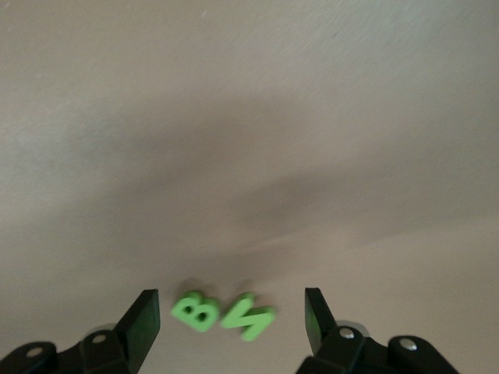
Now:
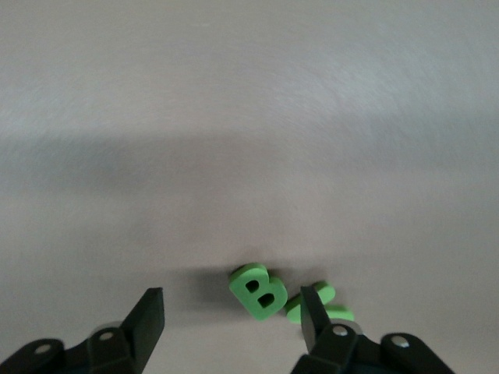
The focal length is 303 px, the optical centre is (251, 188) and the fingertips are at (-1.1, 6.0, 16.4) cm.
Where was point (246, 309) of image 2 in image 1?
[186, 326]
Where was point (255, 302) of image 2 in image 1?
[192, 320]
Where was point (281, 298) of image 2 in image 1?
[213, 314]
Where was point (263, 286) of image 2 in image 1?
[197, 308]
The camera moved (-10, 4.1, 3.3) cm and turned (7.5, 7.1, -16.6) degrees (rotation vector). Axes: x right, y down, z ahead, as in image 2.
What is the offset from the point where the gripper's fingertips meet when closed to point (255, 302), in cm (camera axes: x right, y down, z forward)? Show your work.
Same point in image 1: (192, 320)
Lens distortion: small
Without the rotation = (192, 320) rotated by (-7.5, -7.1, 16.6) degrees = (101, 345)
Shift in x = 101 − 255 = -154 px
Pixels from centre = 101 − 251 = -150 px
Depth = (focal length × move right − pixels from centre × move ahead) / shift = (303 × (-10) − (-150) × 3.3) / (-154) = (-3030 − (-495)) / (-154) = -2535 / (-154) = 16.5 cm
Right of the camera = (x − centre x) × depth / focal length = (255 − 251) × 16.5 / 303 = 0.2 cm
Down from the camera = (y − centre y) × depth / focal length = (302 − 188) × 16.5 / 303 = 6.2 cm
Offset = (right, down, depth) − fingertips = (0.2, 6.2, 16.5) − (-1.1, 6.0, 16.4) = (1.3, 0.2, 0.1) cm
Between the fingers? yes
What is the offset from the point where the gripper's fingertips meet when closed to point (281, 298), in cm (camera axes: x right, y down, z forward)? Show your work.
Same point in image 1: (213, 314)
Lens distortion: small
Without the rotation = (213, 314) rotated by (-7.5, -7.1, 16.6) degrees = (126, 344)
Shift in x = 126 − 281 = -155 px
Pixels from centre = 126 − 251 = -125 px
Depth = (focal length × move right − pixels from centre × move ahead) / shift = (303 × (-10) − (-125) × 3.3) / (-155) = (-3030 − (-412.5)) / (-155) = -2617.5 / (-155) = 16.9 cm
Right of the camera = (x − centre x) × depth / focal length = (281 − 251) × 16.9 / 303 = 1.7 cm
Down from the camera = (y − centre y) × depth / focal length = (298 − 188) × 16.9 / 303 = 6.1 cm
Offset = (right, down, depth) − fingertips = (1.7, 6.1, 16.9) − (-1.1, 6.0, 16.4) = (2.8, 0.1, 0.5) cm
Between the fingers? maybe
